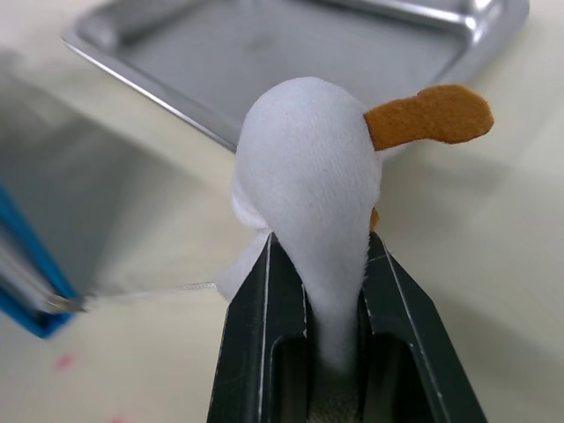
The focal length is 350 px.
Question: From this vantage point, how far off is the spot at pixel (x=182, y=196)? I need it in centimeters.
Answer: Looks like 19.1 cm.

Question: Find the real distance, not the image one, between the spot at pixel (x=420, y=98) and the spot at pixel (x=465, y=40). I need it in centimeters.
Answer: roughly 19.9 cm

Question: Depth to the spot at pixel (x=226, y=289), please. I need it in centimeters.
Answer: Somewhere near 14.4 cm.

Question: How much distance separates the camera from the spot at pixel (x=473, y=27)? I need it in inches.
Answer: Approximately 9.1 in.

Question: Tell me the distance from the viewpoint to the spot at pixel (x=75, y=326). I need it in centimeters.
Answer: It's about 15.5 cm away.

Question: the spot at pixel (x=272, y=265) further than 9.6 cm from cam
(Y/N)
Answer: N

